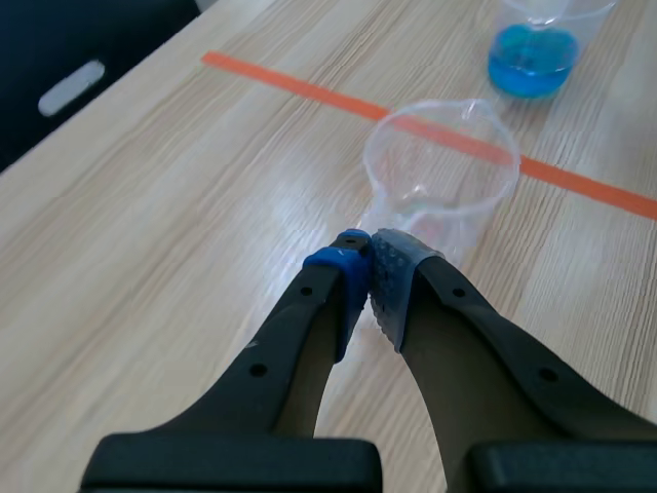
Q: I'm checking: pixel (x=238, y=364) further than 80 mm from the camera?
[A] Yes
[B] No
A: [B]
Q: What is the depth value of pixel (x=625, y=391)?
[A] 251 mm
[B] 459 mm
A: [A]
Q: Let me know the depth of pixel (x=466, y=416).
[A] 246 mm
[B] 167 mm
[C] 77 mm
[D] 113 mm
A: [C]
Q: Length of the straight line joining pixel (x=466, y=416) and pixel (x=17, y=478)?
[A] 202 mm
[B] 304 mm
A: [B]
Q: Compute the depth of pixel (x=17, y=478) in camera coordinates.
[A] 252 mm
[B] 167 mm
[C] 379 mm
[D] 111 mm
A: [A]
Q: Using depth, how far is pixel (x=238, y=364) from pixel (x=622, y=72)?
[A] 502 mm
[B] 172 mm
[C] 294 mm
A: [A]
